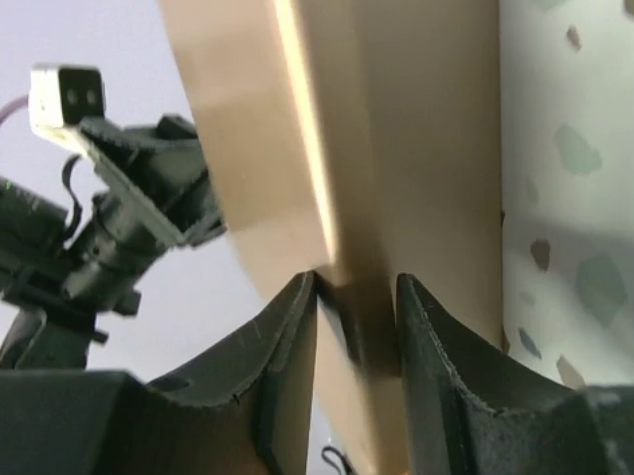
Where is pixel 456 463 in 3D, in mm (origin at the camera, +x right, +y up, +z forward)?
(17, -28, 64)

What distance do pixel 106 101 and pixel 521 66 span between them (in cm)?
72.5

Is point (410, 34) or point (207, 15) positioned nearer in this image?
point (410, 34)

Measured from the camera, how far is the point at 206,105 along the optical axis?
0.219 m

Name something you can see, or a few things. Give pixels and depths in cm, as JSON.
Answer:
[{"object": "lid", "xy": [325, 55], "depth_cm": 10.4}]

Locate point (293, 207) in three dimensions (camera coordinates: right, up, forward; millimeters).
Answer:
(-6, 8, 143)

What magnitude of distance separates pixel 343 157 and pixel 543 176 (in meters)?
0.057

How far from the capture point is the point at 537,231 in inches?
5.62

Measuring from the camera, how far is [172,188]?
0.339 metres

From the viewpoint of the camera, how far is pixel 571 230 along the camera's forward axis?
12.9 centimetres

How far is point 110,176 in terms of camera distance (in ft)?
1.122

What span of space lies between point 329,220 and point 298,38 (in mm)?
40

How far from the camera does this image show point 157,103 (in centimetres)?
76.6

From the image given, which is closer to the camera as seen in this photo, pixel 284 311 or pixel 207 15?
pixel 284 311

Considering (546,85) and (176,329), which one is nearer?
(546,85)

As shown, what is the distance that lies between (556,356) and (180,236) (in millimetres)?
239

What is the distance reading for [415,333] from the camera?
0.104 meters

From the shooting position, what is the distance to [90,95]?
37.2cm
